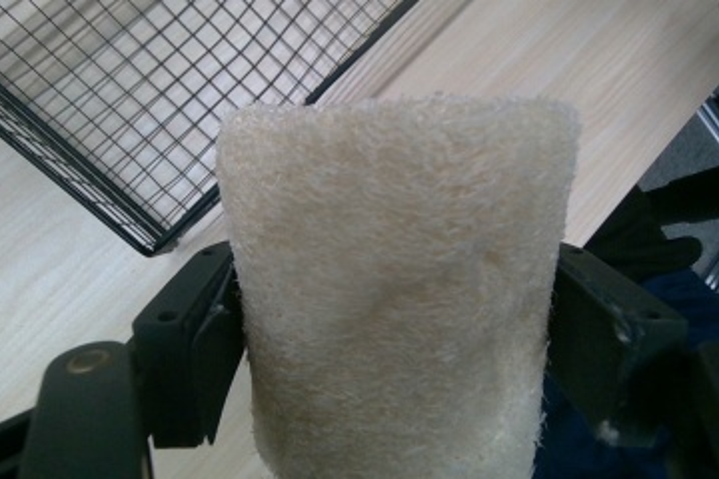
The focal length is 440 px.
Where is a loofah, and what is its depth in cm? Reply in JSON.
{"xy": [394, 198], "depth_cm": 6.3}
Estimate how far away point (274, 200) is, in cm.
6.7
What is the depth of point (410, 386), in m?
0.073
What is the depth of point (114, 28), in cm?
24.2
